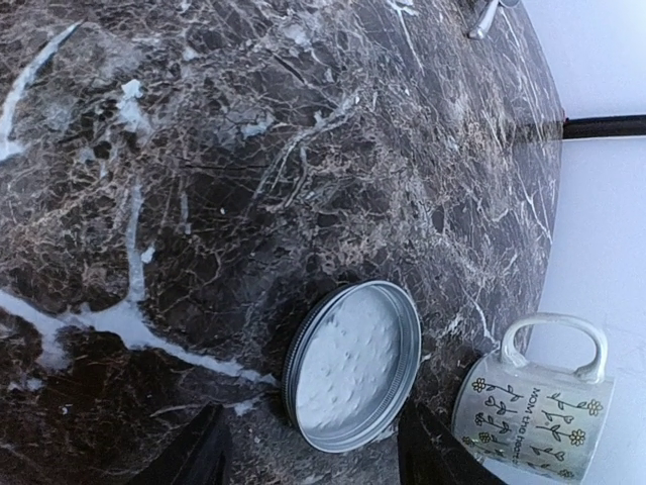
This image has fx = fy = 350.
<question>Pushing it away from the image centre, which direction does the white mug go: right or left?</question>
<answer>Right</answer>
<question>To bring the white mug toward the lid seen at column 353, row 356, should the gripper drag it rightward in the image?</question>
<answer>No</answer>
